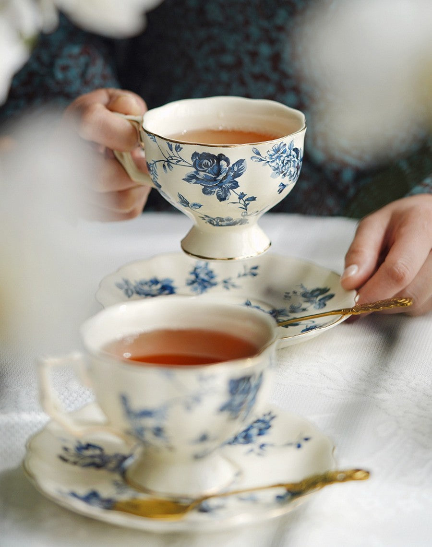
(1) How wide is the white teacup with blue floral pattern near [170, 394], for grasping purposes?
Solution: I'd say 4in.
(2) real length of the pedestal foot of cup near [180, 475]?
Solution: About 2in.
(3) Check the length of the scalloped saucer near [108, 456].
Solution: close to 6in
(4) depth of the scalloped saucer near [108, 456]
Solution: 20in, roughly.
